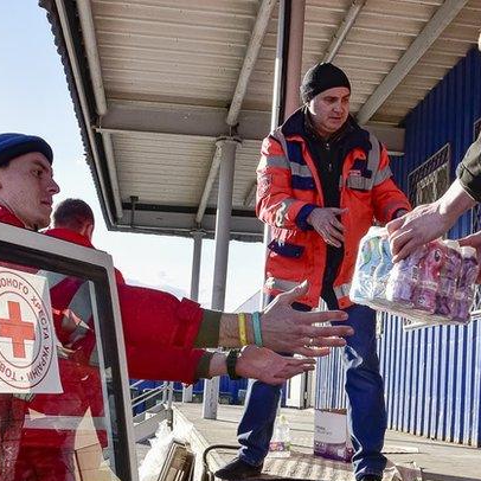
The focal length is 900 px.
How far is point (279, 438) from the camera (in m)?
6.332
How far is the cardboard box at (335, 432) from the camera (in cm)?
582.4
